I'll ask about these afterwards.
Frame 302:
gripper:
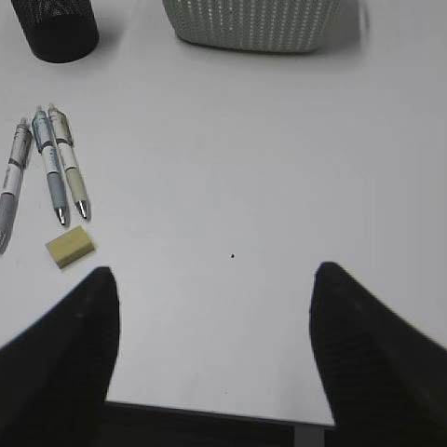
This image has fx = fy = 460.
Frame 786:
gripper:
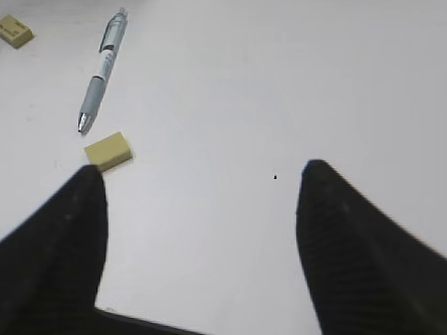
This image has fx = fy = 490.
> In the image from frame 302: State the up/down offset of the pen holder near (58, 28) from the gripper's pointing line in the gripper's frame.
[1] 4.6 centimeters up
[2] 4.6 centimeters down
[1]
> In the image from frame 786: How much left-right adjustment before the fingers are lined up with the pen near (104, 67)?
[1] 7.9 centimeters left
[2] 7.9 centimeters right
[1]
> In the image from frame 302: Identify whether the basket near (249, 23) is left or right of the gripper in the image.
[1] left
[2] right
[2]
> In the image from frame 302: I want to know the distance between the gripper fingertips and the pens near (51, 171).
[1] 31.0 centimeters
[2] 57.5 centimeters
[1]
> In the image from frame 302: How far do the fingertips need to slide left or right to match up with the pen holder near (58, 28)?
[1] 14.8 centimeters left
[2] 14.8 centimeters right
[1]
